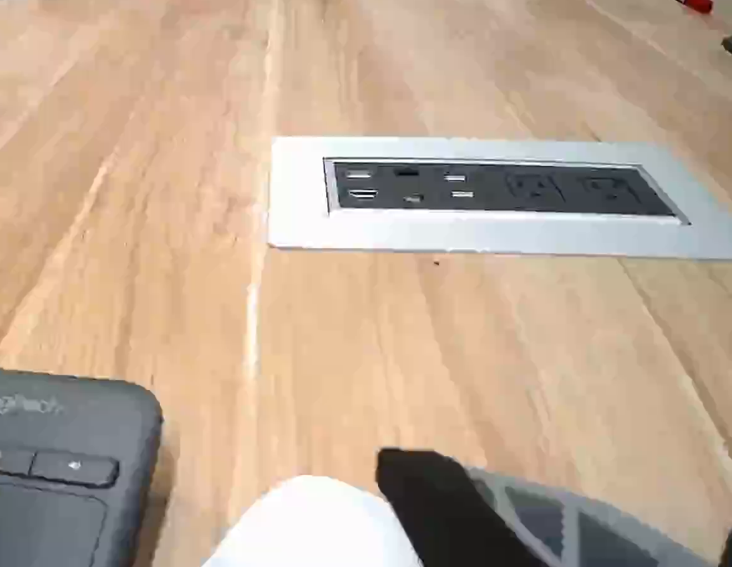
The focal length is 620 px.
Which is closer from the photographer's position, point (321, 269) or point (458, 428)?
point (458, 428)

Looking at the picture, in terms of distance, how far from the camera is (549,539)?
0.084 m

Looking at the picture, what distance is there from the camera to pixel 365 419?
21.9cm

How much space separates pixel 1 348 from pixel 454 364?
0.180 metres

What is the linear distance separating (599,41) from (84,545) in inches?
23.89

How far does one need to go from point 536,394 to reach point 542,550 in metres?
0.165

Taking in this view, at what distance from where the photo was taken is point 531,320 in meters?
0.272

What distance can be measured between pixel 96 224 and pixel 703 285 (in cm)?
29.1

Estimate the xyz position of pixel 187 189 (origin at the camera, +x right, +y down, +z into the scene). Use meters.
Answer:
(-0.094, -0.053, 0.331)

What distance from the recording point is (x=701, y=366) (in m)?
0.260

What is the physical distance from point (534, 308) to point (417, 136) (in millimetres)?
167

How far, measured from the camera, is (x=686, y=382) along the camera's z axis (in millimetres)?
251

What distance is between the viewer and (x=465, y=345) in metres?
0.255

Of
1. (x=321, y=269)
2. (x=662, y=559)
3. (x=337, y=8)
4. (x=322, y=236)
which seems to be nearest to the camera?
(x=662, y=559)

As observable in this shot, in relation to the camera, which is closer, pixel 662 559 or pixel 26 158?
pixel 662 559

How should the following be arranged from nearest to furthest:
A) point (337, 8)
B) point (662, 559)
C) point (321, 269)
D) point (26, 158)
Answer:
point (662, 559) → point (321, 269) → point (26, 158) → point (337, 8)

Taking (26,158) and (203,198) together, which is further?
(26,158)

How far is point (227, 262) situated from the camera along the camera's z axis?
0.283 meters

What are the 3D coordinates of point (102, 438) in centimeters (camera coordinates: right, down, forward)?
(-7.7, 4.7, 17.3)

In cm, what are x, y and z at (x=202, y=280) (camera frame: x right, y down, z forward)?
(-7.0, -0.2, 27.0)

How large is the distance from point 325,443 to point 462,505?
12.2 centimetres

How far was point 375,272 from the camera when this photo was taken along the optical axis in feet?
0.942

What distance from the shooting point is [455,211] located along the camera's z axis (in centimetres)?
33.4
